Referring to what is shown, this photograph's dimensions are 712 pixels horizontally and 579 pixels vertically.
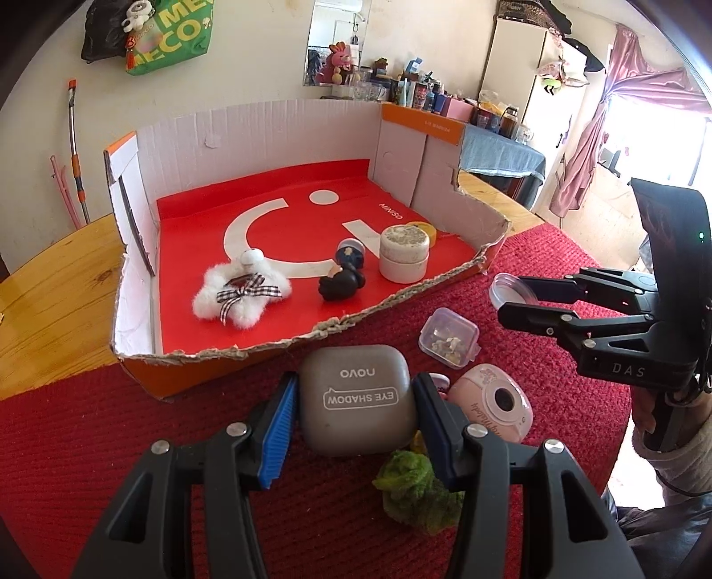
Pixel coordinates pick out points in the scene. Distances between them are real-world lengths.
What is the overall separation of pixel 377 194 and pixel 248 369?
9.72 inches

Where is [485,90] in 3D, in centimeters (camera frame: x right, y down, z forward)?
(88.2, -148.9, 125.4)

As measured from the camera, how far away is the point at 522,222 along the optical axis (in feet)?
1.149

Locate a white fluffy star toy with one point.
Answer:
(243, 290)

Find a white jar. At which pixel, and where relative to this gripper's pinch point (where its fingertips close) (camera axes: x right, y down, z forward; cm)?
(404,256), offset (3.2, -6.9, 4.6)

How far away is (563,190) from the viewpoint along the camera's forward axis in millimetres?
1827

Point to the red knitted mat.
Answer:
(134, 446)

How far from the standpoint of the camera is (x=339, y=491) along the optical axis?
10.5 centimetres

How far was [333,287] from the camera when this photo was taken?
0.165m

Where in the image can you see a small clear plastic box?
(450, 339)

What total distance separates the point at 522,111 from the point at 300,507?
2.060 metres

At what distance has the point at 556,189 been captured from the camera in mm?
1908

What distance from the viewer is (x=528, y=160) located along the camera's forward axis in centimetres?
112.6

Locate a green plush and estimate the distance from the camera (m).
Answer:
(414,490), 0.088 m

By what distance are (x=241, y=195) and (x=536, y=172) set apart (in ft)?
5.719

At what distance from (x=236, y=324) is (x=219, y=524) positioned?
0.376 ft

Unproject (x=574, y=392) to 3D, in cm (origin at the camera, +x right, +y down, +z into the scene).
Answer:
(16.6, 6.3, 15.1)

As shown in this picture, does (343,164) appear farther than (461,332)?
Yes

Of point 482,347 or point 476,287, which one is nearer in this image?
point 482,347

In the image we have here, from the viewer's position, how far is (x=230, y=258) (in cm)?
19.8

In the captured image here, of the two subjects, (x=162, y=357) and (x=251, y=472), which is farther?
(x=162, y=357)

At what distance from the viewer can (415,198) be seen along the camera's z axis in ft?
0.923

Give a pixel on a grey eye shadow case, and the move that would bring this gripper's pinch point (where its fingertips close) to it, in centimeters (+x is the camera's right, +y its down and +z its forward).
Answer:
[356,401], offset (0.0, 0.1, -2.9)
